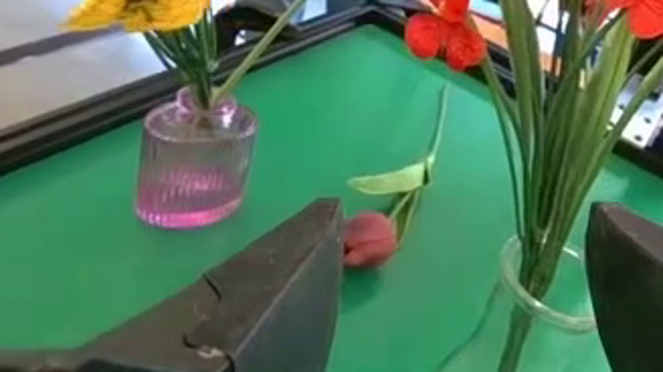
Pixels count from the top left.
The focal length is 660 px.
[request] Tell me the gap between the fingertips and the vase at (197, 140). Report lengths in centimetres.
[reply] 27.4
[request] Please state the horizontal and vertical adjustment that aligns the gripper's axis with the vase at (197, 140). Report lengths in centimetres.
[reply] 11.8 left / 7.7 down
